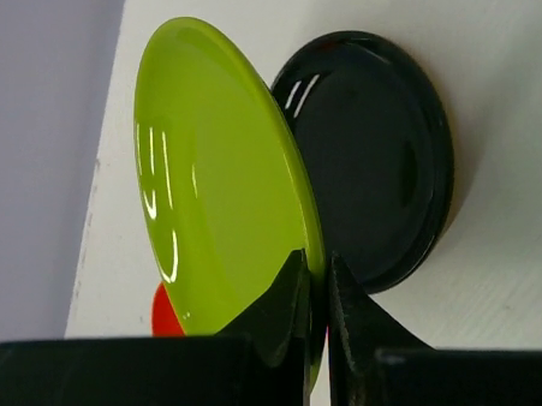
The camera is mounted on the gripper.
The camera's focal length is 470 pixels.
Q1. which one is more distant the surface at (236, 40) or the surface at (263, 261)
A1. surface at (236, 40)

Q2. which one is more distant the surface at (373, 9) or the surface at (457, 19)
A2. surface at (373, 9)

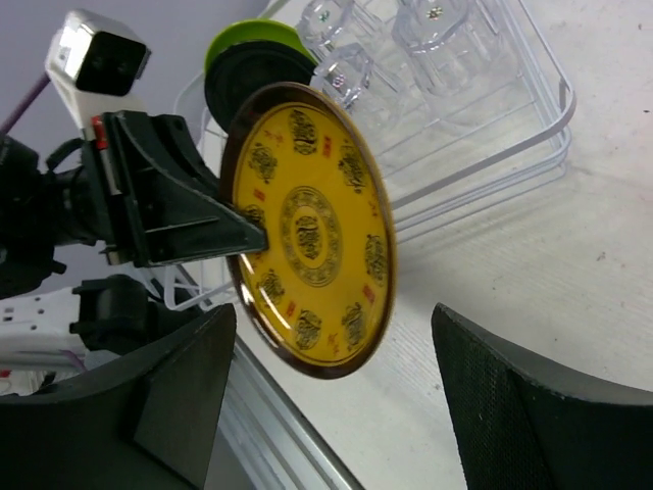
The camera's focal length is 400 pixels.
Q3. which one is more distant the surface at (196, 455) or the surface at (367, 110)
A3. surface at (367, 110)

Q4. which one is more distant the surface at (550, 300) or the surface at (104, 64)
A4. surface at (550, 300)

